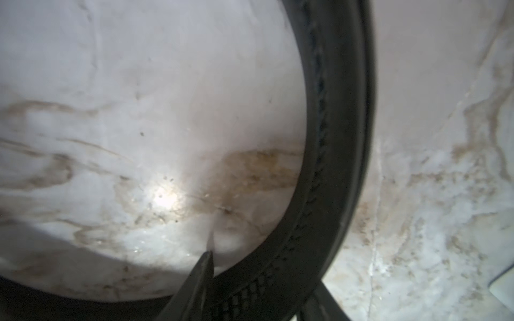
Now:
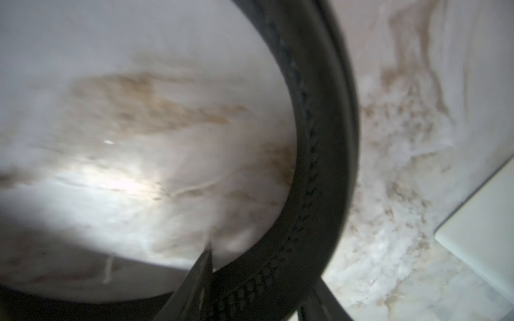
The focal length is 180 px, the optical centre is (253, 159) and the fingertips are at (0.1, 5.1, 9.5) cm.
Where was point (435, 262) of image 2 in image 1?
[487, 313]
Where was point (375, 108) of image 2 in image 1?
[444, 175]
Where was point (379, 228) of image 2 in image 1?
[435, 276]
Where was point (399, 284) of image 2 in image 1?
out of view
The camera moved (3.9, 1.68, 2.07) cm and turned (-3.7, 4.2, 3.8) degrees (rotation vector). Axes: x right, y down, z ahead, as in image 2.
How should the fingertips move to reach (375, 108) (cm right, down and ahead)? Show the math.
Match in image 1: (444, 175)
Lens distortion: small
Corrected for the turn = (444, 175) rotated by (3.7, -4.2, -3.8) degrees = (418, 151)
Parallax in x = 418 - 375 = 43 px
Pixels from centre = 418 - 253 = 165 px
Depth = (focal length · move right - pixels from centre · move ahead) / parallax = (180 · 3.9 - 165 · 2.07) / 43 = (702 - 341.55) / 43 = 360.45 / 43 = 8.4 cm
Right of the camera ≈ 5.7 cm
Down from the camera ≈ -2.2 cm
From the fingertips = (right, down, depth) - fingertips = (5.7, -2.2, 8.4) - (0.1, 5.1, 9.5) = (5.6, -7.3, -1.1) cm
Is that point where the fingertips would close? no
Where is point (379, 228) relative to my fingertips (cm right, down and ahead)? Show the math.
Match in image 1: (435, 276)
Lens distortion: small
Corrected for the turn = (435, 276) rotated by (3.7, -4.2, -3.8) degrees = (411, 243)
Parallax in x = 411 - 379 = 32 px
Pixels from centre = 411 - 253 = 158 px
Depth = (focal length · move right - pixels from centre · move ahead) / parallax = (180 · 3.9 - 158 · 2.07) / 32 = (702 - 327.06) / 32 = 374.94 / 32 = 11.7 cm
Right of the camera ≈ 8.2 cm
Down from the camera ≈ 4.2 cm
From the fingertips = (right, down, depth) - fingertips = (8.2, 4.2, 11.7) - (0.1, 5.1, 9.5) = (8.1, -0.9, 2.2) cm
Is that point where the fingertips would close? no
